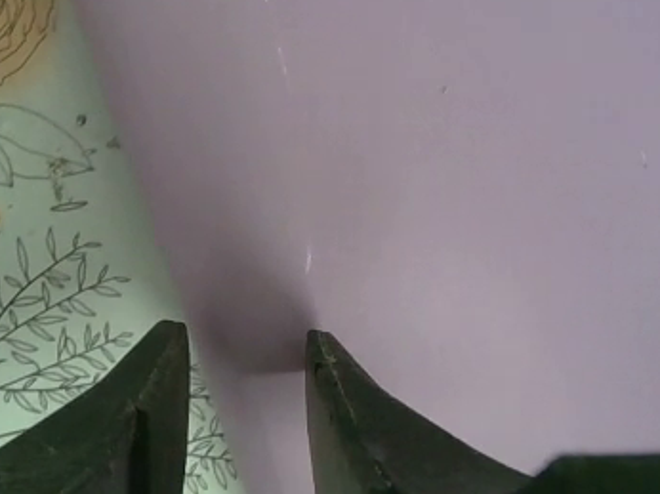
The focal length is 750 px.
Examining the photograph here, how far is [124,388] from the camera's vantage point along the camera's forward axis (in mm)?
104

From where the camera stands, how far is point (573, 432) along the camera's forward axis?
0.795 ft

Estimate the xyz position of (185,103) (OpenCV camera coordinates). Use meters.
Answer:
(-0.033, -0.033, 0.167)

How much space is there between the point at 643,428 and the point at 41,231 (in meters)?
0.206

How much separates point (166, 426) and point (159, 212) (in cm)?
7.4

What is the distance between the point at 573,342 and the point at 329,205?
0.321 feet

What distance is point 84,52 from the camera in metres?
0.155

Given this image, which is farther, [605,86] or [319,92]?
[605,86]

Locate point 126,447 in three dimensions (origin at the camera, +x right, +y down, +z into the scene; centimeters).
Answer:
(-2.4, 2.4, 8.6)

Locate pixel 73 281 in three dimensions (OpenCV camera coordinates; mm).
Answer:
(-56, 8, 158)

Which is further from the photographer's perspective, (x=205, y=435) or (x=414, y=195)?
(x=414, y=195)

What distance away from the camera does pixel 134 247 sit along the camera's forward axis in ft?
0.541

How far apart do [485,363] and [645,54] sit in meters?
0.109

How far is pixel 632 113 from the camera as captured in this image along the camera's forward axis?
0.793ft

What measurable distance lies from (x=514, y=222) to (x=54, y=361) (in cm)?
13.3

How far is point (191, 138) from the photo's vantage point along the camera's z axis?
169 millimetres

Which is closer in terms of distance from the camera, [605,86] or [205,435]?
[205,435]

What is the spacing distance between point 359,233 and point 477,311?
46 millimetres

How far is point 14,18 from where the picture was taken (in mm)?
147

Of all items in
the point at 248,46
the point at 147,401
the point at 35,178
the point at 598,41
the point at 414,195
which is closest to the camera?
the point at 147,401

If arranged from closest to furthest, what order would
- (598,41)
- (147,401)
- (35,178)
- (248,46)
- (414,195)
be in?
(147,401), (35,178), (248,46), (414,195), (598,41)

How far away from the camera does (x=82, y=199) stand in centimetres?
15.8

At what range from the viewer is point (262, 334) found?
0.183 m
